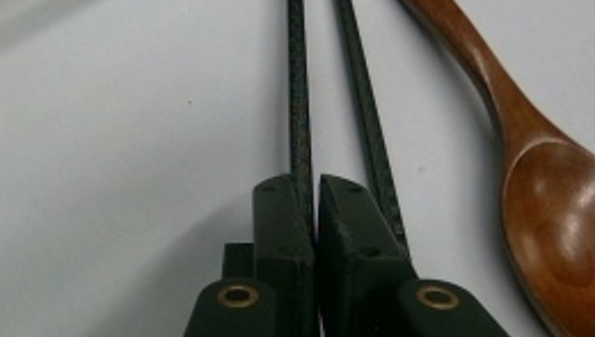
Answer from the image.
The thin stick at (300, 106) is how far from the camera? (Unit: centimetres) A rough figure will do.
The thin stick at (300, 106) sits about 14 centimetres away.

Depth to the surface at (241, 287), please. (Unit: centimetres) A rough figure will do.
Close to 7 centimetres.

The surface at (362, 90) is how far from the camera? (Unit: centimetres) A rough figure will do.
Maybe 14 centimetres.

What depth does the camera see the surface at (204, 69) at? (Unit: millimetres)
That's 142 millimetres.

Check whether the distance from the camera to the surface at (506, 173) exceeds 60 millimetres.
Yes

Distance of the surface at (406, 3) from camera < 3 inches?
No

